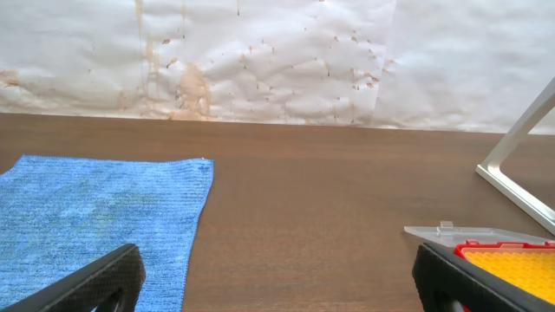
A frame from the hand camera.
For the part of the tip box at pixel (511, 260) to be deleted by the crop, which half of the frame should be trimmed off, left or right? Right.
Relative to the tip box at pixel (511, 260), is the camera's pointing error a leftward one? Yes.
